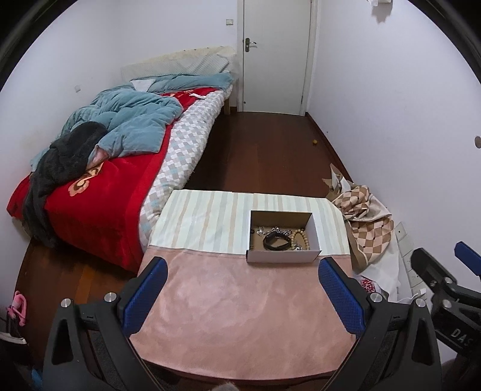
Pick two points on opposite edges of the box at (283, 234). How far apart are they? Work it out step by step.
Actual span ≈ 13.8 cm
Endpoints: (283, 263), (284, 211)
Apparent span = √((284 − 283)² + (263 − 211)²) = 52 px
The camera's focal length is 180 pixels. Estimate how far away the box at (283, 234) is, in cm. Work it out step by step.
Distance from the camera = focal length × actual span / apparent span = 180 × 13.8 / 52 = 47.8 cm
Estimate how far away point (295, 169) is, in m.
1.454
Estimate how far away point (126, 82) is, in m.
1.712
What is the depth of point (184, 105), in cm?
114.0
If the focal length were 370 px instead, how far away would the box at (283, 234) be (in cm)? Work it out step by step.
Distance from the camera = focal length × actual span / apparent span = 370 × 13.8 / 52 = 98.2 cm
